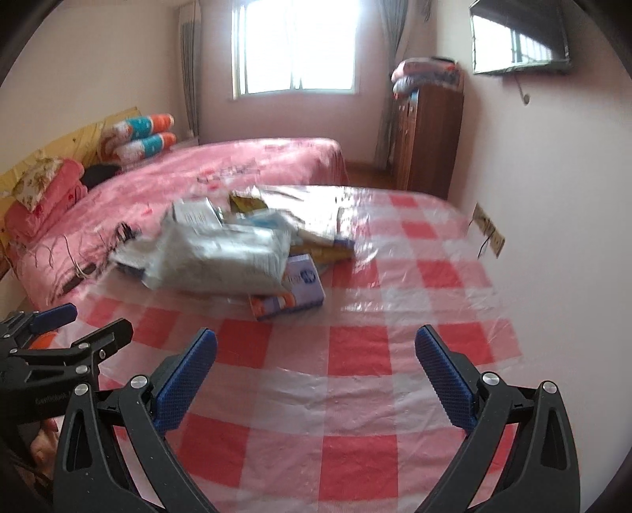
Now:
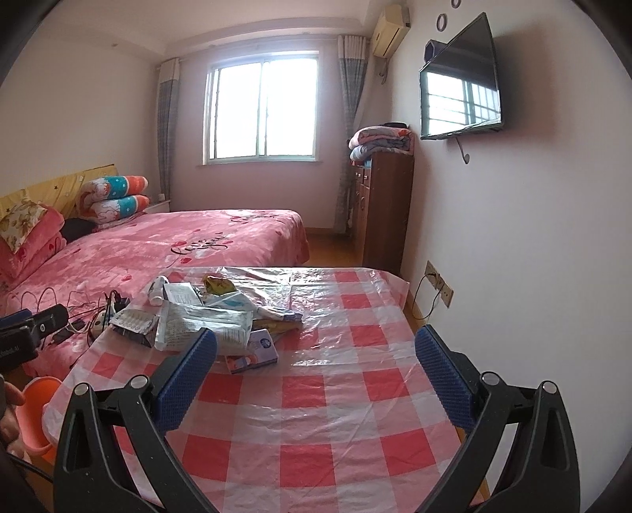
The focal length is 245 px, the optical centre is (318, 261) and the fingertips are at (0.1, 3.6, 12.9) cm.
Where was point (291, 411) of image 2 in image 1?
[341, 381]
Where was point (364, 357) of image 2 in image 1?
[439, 304]
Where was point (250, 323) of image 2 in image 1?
[287, 249]
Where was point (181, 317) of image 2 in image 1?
[187, 239]
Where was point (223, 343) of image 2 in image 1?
[245, 276]
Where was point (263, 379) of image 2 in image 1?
[302, 330]
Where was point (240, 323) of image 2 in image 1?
[273, 248]
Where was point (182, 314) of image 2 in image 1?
[189, 236]
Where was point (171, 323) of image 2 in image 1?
[171, 249]
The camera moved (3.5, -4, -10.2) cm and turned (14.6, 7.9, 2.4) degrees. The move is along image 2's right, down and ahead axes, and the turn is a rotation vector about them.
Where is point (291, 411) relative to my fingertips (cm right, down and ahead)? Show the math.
In image 1: (341, 381)
Lens distortion: too large to triangulate
Depth by eye ~ 25.9 cm
Right of the camera ~ -3.4 cm
Down from the camera ~ 18.5 cm
From the fingertips = (right, down, depth) - fingertips = (-3.4, 18.5, 25.9) - (0.1, 3.6, 12.9) = (-3.5, 14.9, 13.0) cm
Between the fingers? no
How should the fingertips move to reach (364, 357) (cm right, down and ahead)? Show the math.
In image 1: (439, 304)
Lens distortion: too large to triangulate
Depth by eye ~ 34.8 cm
Right of the camera ~ 7.0 cm
Down from the camera ~ 14.7 cm
From the fingertips = (right, down, depth) - fingertips = (7.0, 14.7, 34.8) - (0.1, 3.6, 12.9) = (6.9, 11.1, 21.9) cm
Between the fingers? no
